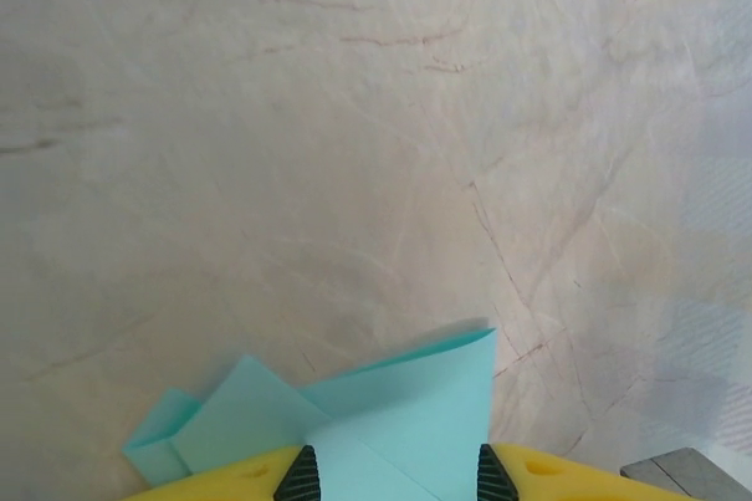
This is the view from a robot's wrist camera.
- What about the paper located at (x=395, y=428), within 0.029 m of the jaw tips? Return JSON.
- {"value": true}
